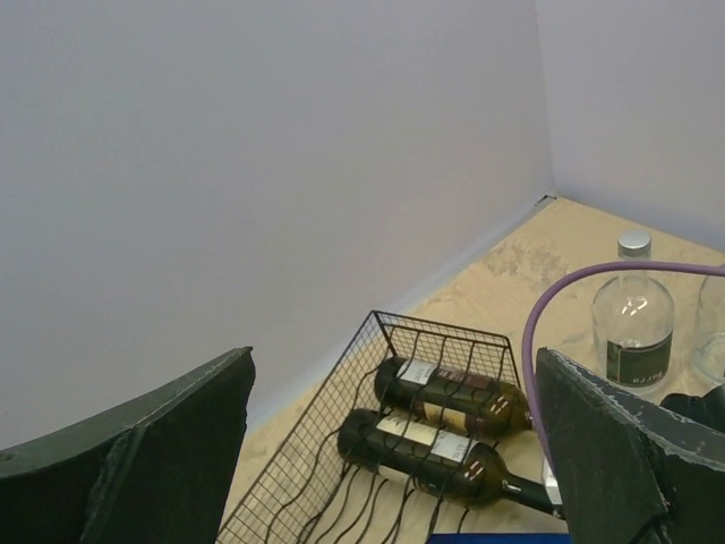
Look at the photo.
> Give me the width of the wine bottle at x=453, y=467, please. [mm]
around 71mm
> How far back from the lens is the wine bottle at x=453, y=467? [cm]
around 54cm
